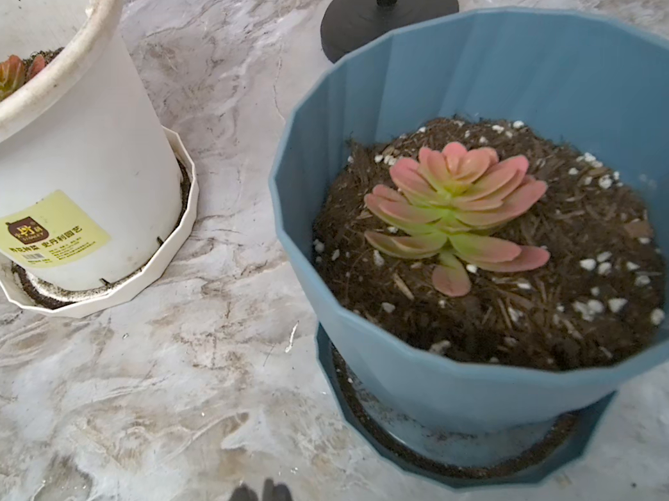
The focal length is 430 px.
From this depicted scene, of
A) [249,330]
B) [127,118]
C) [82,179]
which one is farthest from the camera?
[249,330]

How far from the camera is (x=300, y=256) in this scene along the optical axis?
0.413ft

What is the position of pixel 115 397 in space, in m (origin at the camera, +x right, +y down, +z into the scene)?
(-0.133, 0.083, 0.238)

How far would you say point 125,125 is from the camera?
219 mm

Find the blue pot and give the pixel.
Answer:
[489,393]

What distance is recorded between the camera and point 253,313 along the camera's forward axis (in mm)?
259

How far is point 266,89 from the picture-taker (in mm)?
366

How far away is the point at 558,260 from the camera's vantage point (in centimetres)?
16.4

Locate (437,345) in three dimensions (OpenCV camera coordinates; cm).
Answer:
(3.2, 2.9, 14.7)

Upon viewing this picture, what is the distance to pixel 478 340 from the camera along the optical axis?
0.15 metres

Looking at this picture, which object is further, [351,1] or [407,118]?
[351,1]

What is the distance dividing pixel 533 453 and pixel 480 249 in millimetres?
105

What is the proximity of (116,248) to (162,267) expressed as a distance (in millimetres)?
40

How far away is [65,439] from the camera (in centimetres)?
22.7

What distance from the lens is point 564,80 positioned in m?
0.18

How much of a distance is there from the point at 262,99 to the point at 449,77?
20.3cm

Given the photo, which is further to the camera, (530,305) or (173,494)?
(173,494)

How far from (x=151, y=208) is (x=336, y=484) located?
17.7 centimetres
